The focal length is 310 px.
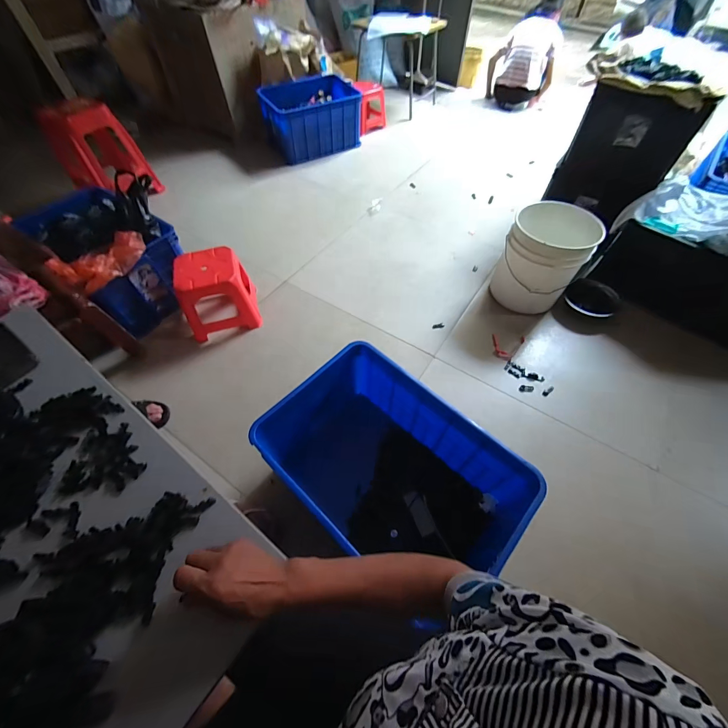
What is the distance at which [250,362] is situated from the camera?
4.267ft

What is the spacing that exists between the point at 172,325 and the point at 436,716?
148.7 cm

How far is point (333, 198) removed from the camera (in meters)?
1.989

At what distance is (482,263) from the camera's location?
63.93 inches

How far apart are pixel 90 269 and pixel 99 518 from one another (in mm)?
1029

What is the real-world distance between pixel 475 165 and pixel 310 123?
1221 mm

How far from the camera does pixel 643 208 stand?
133.3 centimetres

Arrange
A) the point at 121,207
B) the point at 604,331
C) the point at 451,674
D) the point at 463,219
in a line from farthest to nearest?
1. the point at 463,219
2. the point at 604,331
3. the point at 121,207
4. the point at 451,674

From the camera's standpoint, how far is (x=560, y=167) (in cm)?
157.6

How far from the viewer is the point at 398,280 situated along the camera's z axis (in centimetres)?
153.4

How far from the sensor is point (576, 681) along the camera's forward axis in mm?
164

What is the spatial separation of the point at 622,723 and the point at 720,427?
137.9 cm

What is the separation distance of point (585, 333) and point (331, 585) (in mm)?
1471

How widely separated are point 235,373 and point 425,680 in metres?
1.212

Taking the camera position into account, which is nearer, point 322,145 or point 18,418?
point 18,418

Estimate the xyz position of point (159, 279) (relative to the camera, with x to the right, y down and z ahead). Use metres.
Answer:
(-0.855, -0.352, 1.317)

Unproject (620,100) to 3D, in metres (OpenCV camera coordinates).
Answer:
(1.053, -1.083, 1.294)

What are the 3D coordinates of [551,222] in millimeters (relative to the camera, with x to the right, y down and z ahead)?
(735, -556, 1236)

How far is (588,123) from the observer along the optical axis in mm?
1405

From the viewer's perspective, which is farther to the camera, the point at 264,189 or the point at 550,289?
the point at 264,189

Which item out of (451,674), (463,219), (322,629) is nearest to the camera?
(451,674)

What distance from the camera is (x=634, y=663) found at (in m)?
0.165

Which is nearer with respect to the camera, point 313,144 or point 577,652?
point 577,652
